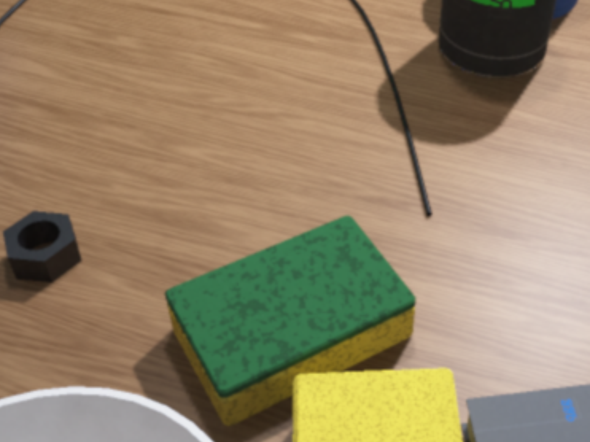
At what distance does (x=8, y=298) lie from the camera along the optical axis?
18.03 inches

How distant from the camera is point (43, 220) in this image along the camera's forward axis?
18.49 inches

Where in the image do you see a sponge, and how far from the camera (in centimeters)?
(288, 315), 40.5 centimeters

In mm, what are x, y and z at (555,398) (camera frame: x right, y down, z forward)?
(113, 77, 376)

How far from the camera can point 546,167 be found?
0.505 meters

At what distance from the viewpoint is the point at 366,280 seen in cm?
41.6

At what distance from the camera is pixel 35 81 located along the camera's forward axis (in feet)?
1.895

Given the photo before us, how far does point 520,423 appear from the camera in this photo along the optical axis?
369mm

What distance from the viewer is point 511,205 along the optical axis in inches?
19.10

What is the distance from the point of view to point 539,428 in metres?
0.367
